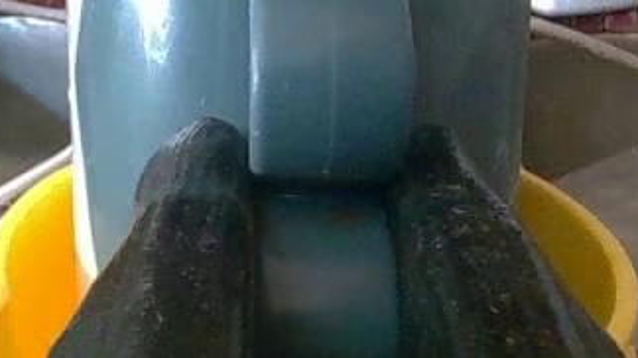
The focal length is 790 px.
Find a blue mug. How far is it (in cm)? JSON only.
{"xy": [304, 67], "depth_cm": 8.0}
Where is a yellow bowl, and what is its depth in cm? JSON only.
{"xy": [570, 246], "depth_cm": 14.7}
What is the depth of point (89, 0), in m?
0.122
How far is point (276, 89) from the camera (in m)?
0.080
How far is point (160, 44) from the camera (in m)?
0.111
